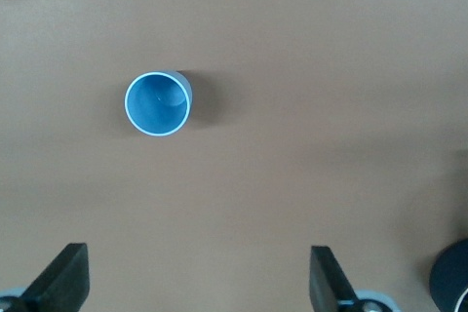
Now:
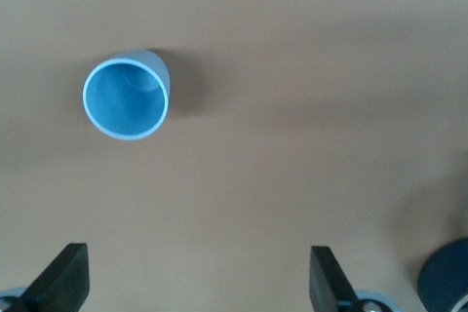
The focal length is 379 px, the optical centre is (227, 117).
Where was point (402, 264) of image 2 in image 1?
[412, 265]
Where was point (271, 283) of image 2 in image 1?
[289, 283]
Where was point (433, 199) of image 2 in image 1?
[433, 199]
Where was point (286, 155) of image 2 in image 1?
[293, 159]
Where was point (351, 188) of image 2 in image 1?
[355, 189]
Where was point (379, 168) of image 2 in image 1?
[378, 169]
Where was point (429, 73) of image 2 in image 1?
[412, 82]
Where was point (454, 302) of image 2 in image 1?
[459, 294]
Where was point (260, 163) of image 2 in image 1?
[272, 166]
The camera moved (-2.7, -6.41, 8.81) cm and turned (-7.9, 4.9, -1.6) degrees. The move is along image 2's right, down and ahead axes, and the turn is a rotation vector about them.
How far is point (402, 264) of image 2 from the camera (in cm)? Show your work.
In image 1: (412, 265)
Lens distortion: small
With the camera's turn undone = (412, 265) rotated by (7.9, -4.9, 1.6) degrees = (363, 208)
Disparity in y = 208 − 264 = -56 px
Pixels from centre = 208 − 117 = 91 px
Depth = (focal length × move down − pixels from centre × move ahead) / disparity = (379 × (-6.41) − 91 × 8.81) / (-56) = (-2429.39 − 801.71) / (-56) = -3231.1 / (-56) = 57.7 cm
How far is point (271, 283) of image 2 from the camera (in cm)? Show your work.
In image 1: (289, 283)
Lens distortion: small
With the camera's turn undone = (289, 283) rotated by (7.9, -4.9, 1.6) degrees = (250, 224)
Disparity in y = 224 − 283 = -59 px
Pixels from centre = 224 − 117 = 107 px
Depth = (focal length × move down − pixels from centre × move ahead) / disparity = (379 × (-6.41) − 107 × 8.81) / (-59) = (-2429.39 − 942.67) / (-59) = -3372.06 / (-59) = 57.2 cm
